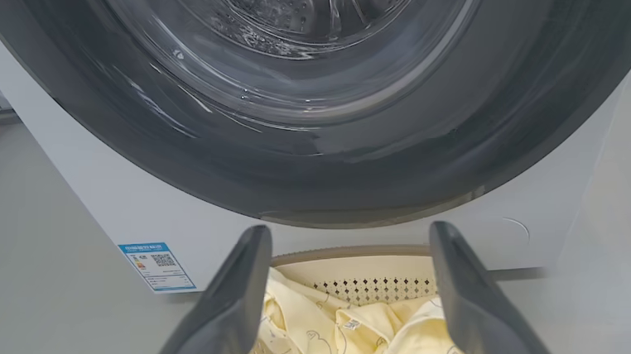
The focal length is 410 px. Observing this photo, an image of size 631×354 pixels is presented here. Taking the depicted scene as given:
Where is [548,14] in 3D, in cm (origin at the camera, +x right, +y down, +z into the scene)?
(17.3, -12.1, 29.2)

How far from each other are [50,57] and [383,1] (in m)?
0.29

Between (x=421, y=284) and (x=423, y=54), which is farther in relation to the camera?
(x=421, y=284)

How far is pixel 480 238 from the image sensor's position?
0.50 m

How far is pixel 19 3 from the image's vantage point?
1.087ft

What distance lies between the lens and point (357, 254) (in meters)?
0.47

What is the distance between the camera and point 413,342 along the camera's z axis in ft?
1.28

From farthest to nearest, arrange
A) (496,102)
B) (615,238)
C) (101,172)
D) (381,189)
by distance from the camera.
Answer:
(615,238) > (101,172) > (381,189) > (496,102)

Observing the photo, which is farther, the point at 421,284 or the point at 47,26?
the point at 421,284

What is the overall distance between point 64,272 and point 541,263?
780mm

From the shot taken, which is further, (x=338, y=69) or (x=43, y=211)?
(x=43, y=211)

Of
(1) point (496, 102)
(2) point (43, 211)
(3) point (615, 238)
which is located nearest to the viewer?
(1) point (496, 102)

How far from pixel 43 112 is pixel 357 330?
0.41 meters

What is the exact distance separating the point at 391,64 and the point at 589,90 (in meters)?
0.17

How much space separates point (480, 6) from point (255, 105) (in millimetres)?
219

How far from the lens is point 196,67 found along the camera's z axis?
40.3 cm

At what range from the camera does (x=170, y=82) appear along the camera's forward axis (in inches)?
15.37

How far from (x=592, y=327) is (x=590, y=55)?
383mm

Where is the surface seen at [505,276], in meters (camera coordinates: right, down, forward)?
(0.280, 0.149, 0.574)

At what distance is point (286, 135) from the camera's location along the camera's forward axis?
1.283ft

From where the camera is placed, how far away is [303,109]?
403mm

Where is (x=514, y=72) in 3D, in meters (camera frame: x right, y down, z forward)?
(0.162, -0.085, 0.322)

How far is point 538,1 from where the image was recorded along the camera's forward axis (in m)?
0.29
